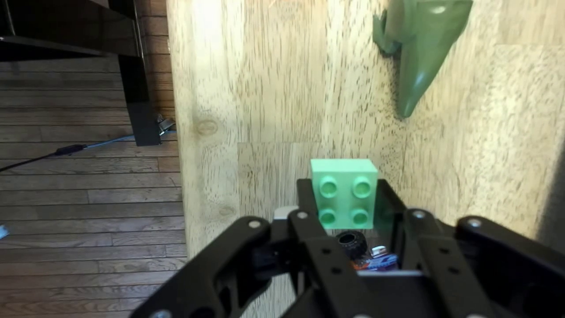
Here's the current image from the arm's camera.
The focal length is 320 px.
1. Estimate the distance from the camera to the green building block at column 347, row 194. Measure in centimeters. Roughly is fine. Spell it out.
sixteen centimetres
2. Estimate the distance from the camera to the surface at column 114, row 59. Measure in centimeters. Roughly is fine. Spell it out.
one hundred eight centimetres
3. Estimate the distance from the camera to the dinosaur at column 424, row 48. Measure in centimeters. Roughly is fine. Spell it out.
nineteen centimetres
4. Estimate the distance from the camera to the surface at column 5, row 138. Measure in centimeters. Roughly is fine. Spell it out.
one hundred twelve centimetres
